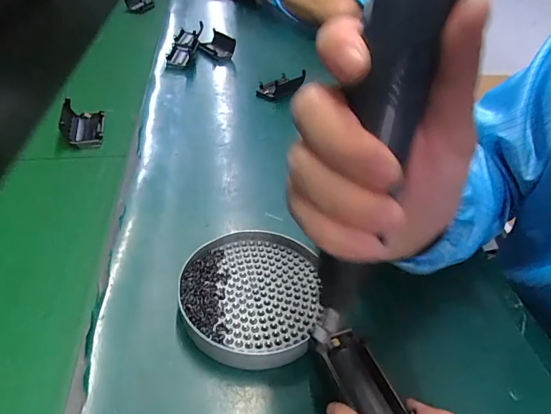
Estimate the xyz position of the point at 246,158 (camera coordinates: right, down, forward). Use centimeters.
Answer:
(-3.5, -5.8, 47.1)

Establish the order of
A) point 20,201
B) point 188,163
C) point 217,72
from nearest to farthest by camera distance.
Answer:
point 20,201 < point 188,163 < point 217,72

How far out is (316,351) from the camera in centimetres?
27.5

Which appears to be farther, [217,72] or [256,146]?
[217,72]

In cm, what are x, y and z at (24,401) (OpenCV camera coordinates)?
(-15.7, 12.2, 24.7)

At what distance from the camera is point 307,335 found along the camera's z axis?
279mm

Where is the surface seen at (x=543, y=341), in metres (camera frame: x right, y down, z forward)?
(0.208, 0.104, 0.307)

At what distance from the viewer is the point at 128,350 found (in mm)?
269

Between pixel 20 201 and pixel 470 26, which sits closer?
pixel 470 26

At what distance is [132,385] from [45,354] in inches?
2.73

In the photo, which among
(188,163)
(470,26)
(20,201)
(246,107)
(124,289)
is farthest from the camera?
(246,107)

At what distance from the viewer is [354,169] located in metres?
0.169

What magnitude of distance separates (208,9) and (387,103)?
965 millimetres

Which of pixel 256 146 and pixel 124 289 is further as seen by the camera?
pixel 256 146

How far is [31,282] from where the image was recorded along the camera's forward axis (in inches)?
12.41

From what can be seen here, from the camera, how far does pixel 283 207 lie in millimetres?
399

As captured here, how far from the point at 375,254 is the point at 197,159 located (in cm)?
32.3

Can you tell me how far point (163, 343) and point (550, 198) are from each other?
1.059 feet

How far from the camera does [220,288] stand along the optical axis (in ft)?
0.995

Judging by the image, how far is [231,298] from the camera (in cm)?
29.8

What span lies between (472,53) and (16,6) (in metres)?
1.333

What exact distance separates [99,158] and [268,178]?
0.197 m

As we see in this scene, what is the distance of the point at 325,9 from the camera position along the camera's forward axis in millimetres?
845
